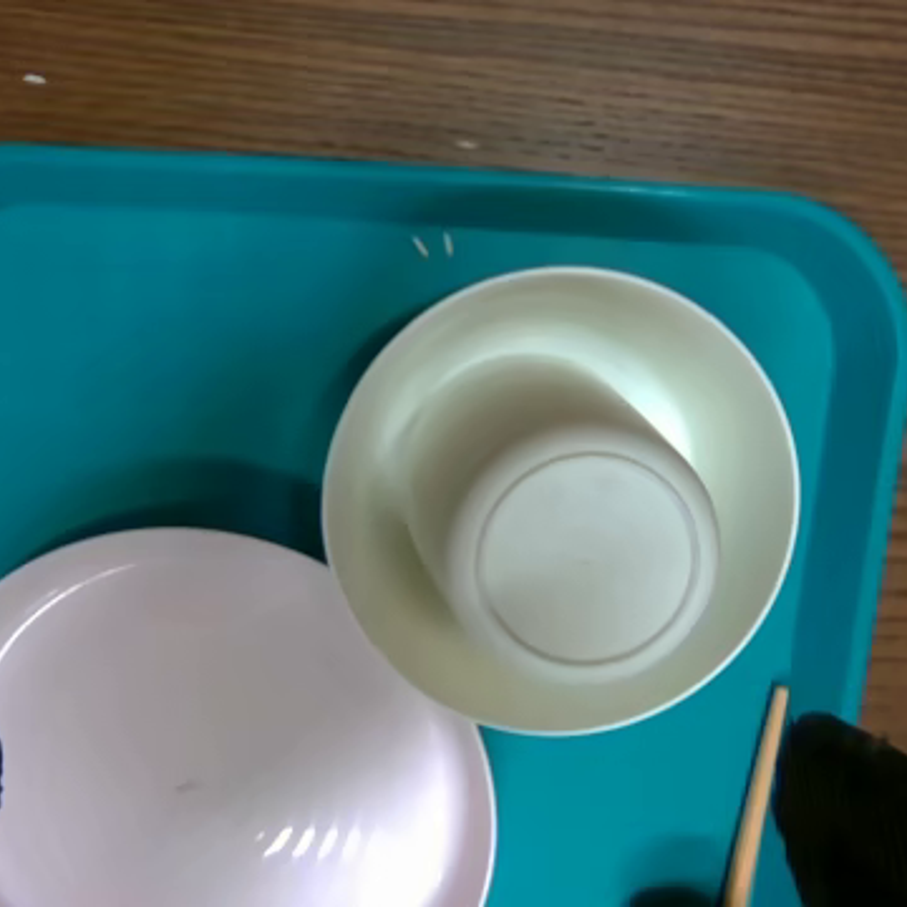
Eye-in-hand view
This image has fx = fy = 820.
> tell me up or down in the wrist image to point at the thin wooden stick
It's down.
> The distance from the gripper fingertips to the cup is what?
Around 7.8 cm to the cup.
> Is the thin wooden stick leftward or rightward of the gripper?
That's right.
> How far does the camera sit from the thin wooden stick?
Looks like 26.6 cm.
